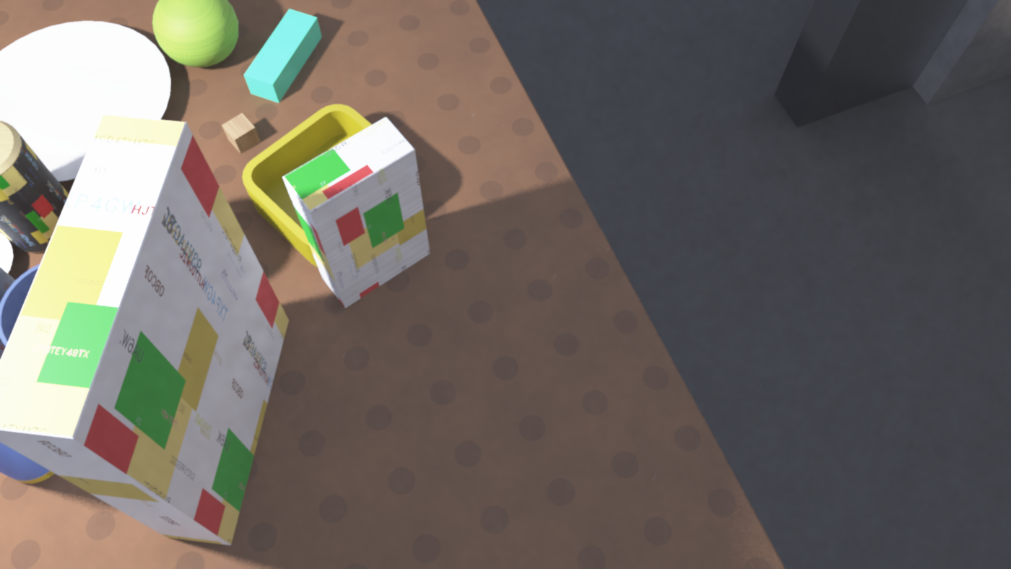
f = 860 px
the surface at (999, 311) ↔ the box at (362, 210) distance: 147.8 centimetres
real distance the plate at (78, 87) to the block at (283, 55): 21.7 centimetres
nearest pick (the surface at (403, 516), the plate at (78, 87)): The surface at (403, 516)
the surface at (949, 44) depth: 179.0 centimetres
